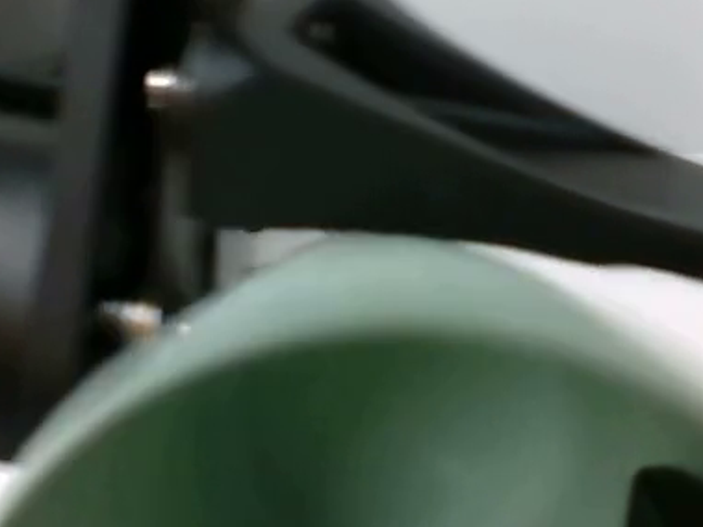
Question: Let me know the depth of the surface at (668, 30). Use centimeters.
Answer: 87.4 cm.

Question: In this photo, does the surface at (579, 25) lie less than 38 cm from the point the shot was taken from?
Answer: No.

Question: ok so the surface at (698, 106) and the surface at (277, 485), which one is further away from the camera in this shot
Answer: The surface at (698, 106).

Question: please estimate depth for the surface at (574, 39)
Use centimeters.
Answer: 87.7 cm.

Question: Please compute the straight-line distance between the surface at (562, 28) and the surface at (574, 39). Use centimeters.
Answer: 1.3 cm.

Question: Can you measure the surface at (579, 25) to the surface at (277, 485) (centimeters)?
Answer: 75.4 cm.

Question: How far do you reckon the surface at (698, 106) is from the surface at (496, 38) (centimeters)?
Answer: 17.1 cm.

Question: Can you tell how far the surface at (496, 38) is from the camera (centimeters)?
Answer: 87.4 cm.

